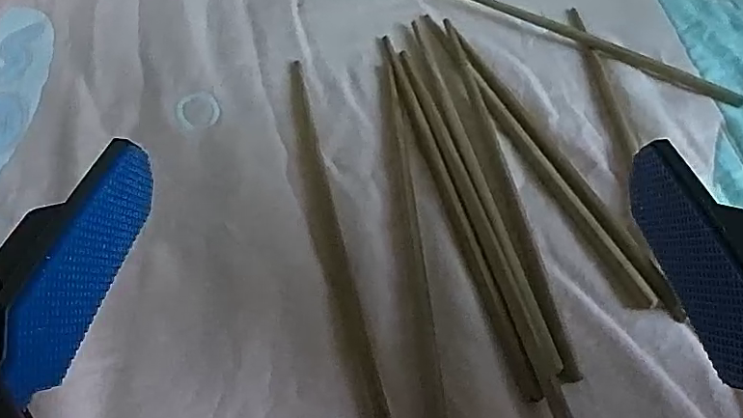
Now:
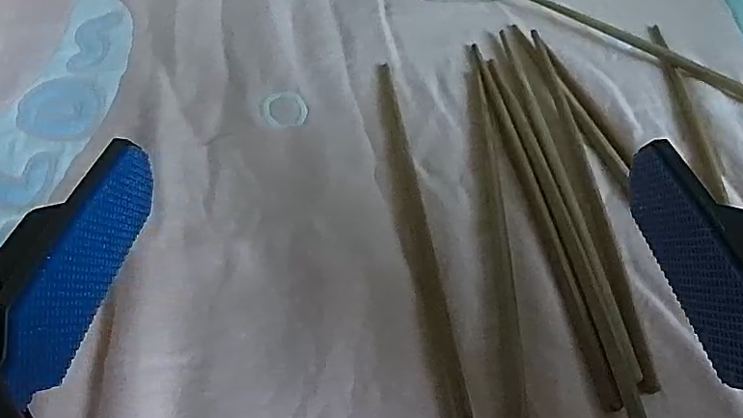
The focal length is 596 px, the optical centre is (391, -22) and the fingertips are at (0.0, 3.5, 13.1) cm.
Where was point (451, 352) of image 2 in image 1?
[365, 347]
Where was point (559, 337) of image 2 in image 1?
[474, 329]
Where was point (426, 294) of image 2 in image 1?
[338, 290]
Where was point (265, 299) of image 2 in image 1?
[183, 301]
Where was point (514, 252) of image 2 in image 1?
[427, 245]
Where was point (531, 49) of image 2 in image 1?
[443, 39]
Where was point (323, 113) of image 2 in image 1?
[236, 113]
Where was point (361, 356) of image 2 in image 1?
[277, 354]
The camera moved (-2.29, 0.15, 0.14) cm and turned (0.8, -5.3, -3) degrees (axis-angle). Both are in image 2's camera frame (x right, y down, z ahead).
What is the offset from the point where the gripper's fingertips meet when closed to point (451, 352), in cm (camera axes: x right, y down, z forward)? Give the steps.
Match in image 1: (365, 347)
Lens distortion: too large to triangulate
Depth by eye ≈ 20.2 cm
Right of the camera ≈ 2.4 cm
Down from the camera ≈ 14.8 cm
Offset = (right, down, depth) − fingertips = (2.4, 14.8, 20.2) − (0.0, 3.5, 13.1) = (2.4, 11.3, 7.1) cm
Between the fingers? no
